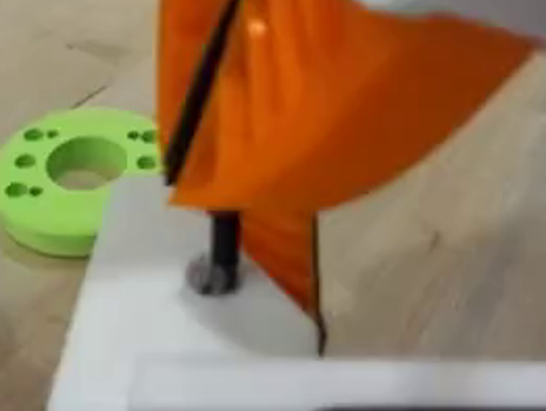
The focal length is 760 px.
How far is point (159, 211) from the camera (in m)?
0.139
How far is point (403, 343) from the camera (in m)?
0.331
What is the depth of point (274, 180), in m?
0.121
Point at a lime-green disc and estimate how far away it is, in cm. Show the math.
Position in the image: (84, 147)
Edges: (12, 238), (123, 110)
Apparent size = √((123 − 12)² + (238 − 110)²) = 169 px
True size ≈ 8.7 cm
Depth = focal length × true size ÷ apparent size = 760 × 8.7 ÷ 169 = 39.1 cm
